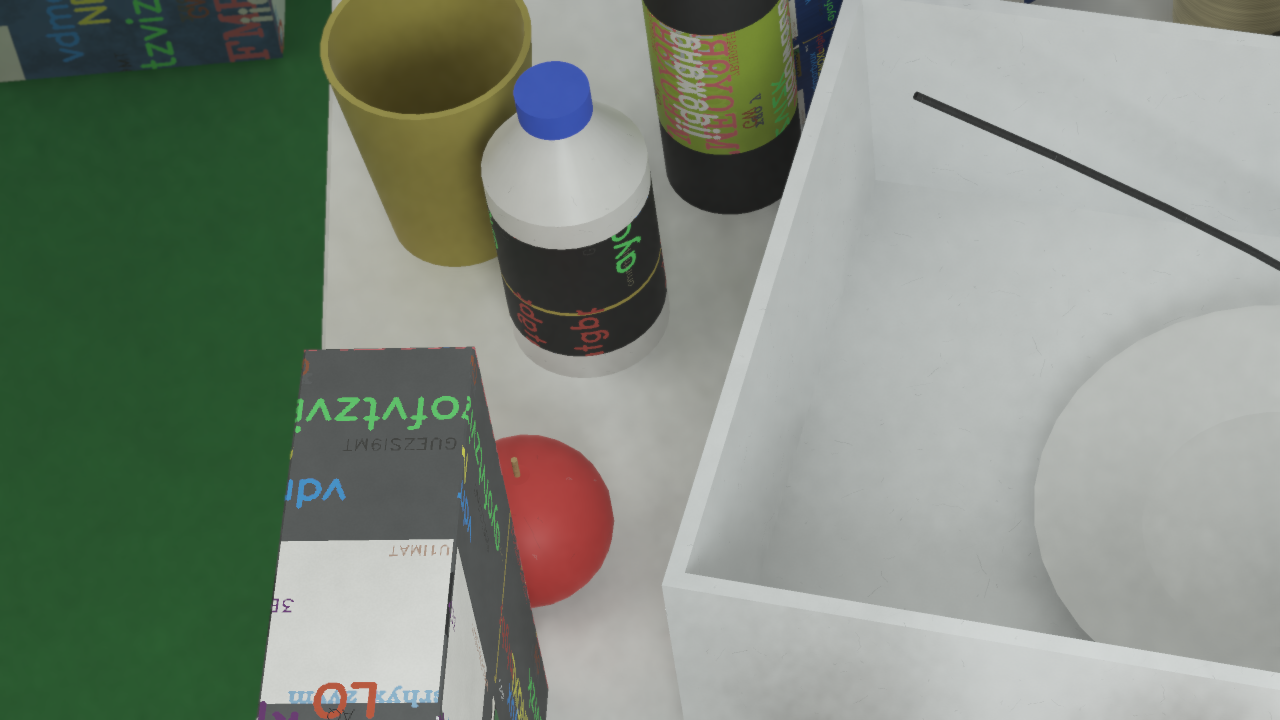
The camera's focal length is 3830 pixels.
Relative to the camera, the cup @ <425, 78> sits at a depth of 1.63 metres.
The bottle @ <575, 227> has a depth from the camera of 1.52 metres.
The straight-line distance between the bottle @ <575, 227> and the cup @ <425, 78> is 0.15 metres.
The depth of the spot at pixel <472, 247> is 1.63 metres.
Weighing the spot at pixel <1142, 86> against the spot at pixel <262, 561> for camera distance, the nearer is the spot at pixel <1142, 86>.
